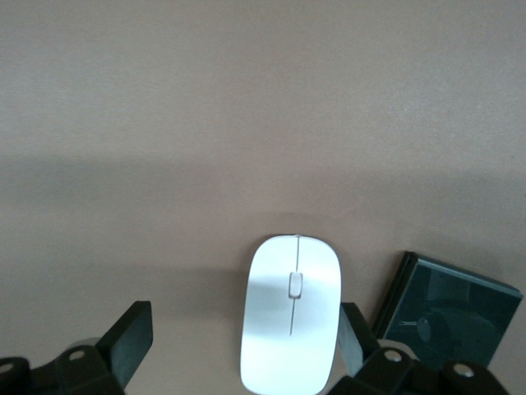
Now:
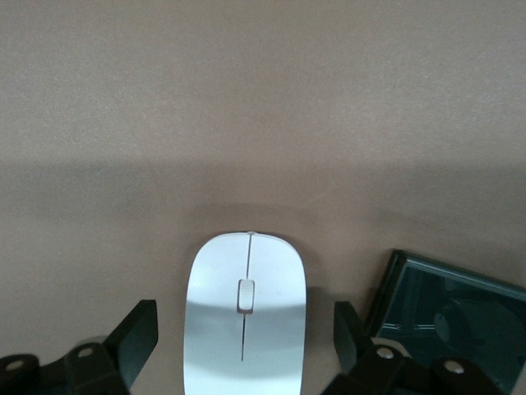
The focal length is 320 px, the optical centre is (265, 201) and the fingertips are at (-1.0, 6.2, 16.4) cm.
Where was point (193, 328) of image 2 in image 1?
[253, 309]
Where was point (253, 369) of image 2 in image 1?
[298, 342]
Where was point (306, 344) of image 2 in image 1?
[338, 327]
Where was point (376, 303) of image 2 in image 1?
[390, 295]
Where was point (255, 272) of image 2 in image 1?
[302, 267]
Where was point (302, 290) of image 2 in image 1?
[338, 282]
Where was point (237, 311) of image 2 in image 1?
[288, 296]
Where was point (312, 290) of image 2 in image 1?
[342, 283]
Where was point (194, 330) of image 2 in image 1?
[254, 310]
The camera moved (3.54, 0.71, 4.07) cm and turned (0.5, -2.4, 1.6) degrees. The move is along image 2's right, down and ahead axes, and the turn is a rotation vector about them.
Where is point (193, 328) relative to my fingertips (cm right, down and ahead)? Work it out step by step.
Match in image 1: (253, 309)
Lens distortion: small
With the camera's turn undone = (253, 309) rotated by (-0.5, 2.4, -1.6) degrees = (269, 312)
Shift in x = 269 - 193 = 76 px
Pixels from centre = 269 - 265 = 4 px
Depth = (focal length · move right - pixels from centre · move ahead) / shift = (320 · 3.54 - 4 · 4.07) / 76 = (1132.8 - 16.28) / 76 = 1116.52 / 76 = 14.7 cm
Right of the camera = (x - centre x) · depth / focal length = (193 - 265) · 14.7 / 320 = -3.3 cm
Down from the camera = (y - centre y) · depth / focal length = (328 - 201) · 14.7 / 320 = 5.8 cm
Offset = (right, down, depth) - fingertips = (-3.3, 5.8, 14.7) - (-1.0, 6.2, 16.4) = (-2.3, -0.4, -1.7) cm
If I closed now, would that point be between the fingertips? maybe
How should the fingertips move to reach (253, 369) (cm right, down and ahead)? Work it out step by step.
Match in image 1: (298, 342)
Lens distortion: small
With the camera's turn undone = (298, 342) rotated by (-0.5, 2.4, -1.6) degrees = (316, 345)
Shift in x = 316 - 253 = 63 px
Pixels from centre = 316 - 265 = 51 px
Depth = (focal length · move right - pixels from centre · move ahead) / shift = (320 · 3.54 - 51 · 4.07) / 63 = (1132.8 - 207.57) / 63 = 925.23 / 63 = 14.7 cm
Right of the camera = (x - centre x) · depth / focal length = (253 - 265) · 14.7 / 320 = -0.6 cm
Down from the camera = (y - centre y) · depth / focal length = (369 - 201) · 14.7 / 320 = 7.7 cm
Offset = (right, down, depth) - fingertips = (-0.6, 7.7, 14.7) - (-1.0, 6.2, 16.4) = (0.4, 1.5, -1.7) cm
If I closed now, would that point be between the fingertips? maybe
